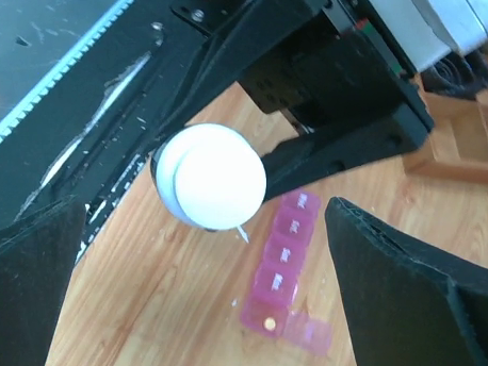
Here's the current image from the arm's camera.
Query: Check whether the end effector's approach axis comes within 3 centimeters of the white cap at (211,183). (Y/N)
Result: Y
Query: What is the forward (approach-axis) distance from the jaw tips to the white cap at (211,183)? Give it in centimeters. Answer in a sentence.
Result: The gripper's remaining advance to be level with the white cap at (211,183) is 2 centimeters.
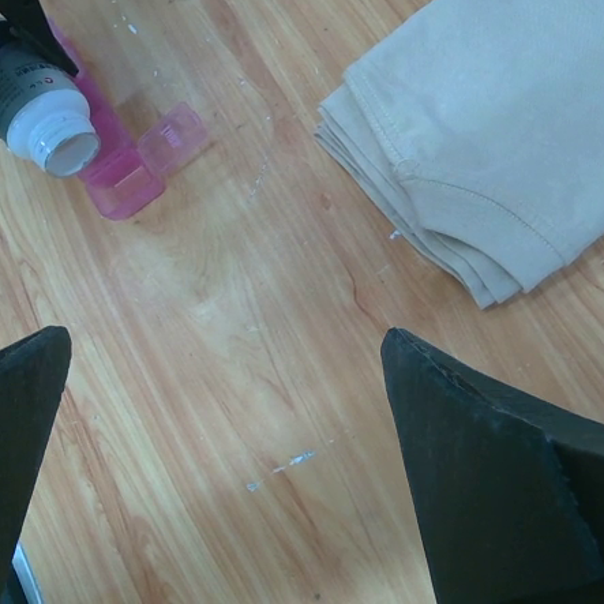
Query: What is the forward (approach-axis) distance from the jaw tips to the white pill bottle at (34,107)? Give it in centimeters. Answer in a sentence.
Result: The gripper's remaining advance to be level with the white pill bottle at (34,107) is 16 centimeters.
